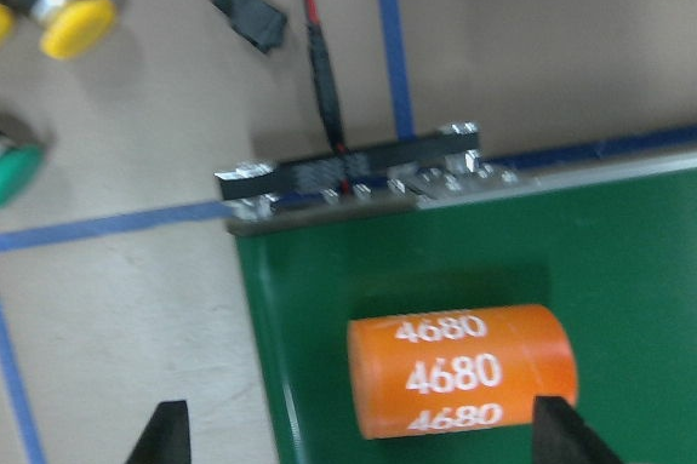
Prompt: If I wanted my jaws lined up with the orange cylinder, how far would I slide sideways?
1. right 42 mm
2. left 42 mm
Response: 1. right 42 mm

Prompt: Along the approach direction, how far is the orange cylinder past the fingertips?
1. 54 mm
2. 118 mm
Response: 1. 54 mm

